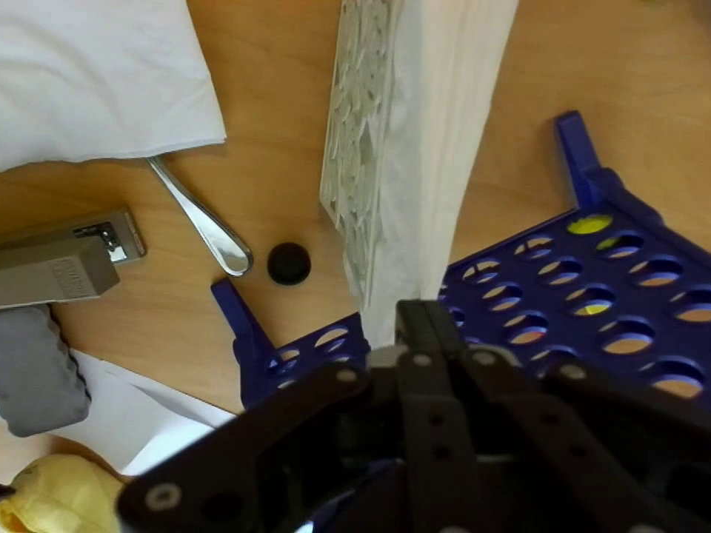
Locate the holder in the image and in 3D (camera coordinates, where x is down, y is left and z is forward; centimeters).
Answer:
(358, 148), at (-5.4, -0.1, 24.8)

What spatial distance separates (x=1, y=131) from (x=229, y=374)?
23.0 cm

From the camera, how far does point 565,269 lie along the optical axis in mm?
316

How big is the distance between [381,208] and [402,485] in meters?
0.13

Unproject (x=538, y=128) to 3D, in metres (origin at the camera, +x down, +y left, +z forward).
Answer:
(-0.092, -0.121, 0.368)

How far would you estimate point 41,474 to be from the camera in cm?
38.4

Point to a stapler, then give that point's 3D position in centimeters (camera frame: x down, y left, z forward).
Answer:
(10,275), at (0.5, 20.3, 31.0)

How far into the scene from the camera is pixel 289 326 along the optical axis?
0.41 metres

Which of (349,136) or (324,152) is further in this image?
(324,152)

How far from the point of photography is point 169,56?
290mm

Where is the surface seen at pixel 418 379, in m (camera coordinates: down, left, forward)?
(0.025, -0.014, 0.120)

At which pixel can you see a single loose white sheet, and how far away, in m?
(65, 81), 0.292 m

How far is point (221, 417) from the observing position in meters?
0.44

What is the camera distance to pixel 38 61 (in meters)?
0.28

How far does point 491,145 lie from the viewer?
1.211 ft

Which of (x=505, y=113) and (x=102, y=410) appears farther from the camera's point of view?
(x=102, y=410)

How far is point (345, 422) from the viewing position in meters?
0.12

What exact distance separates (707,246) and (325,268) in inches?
11.57

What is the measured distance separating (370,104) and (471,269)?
0.16 m

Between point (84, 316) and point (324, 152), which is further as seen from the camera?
point (84, 316)
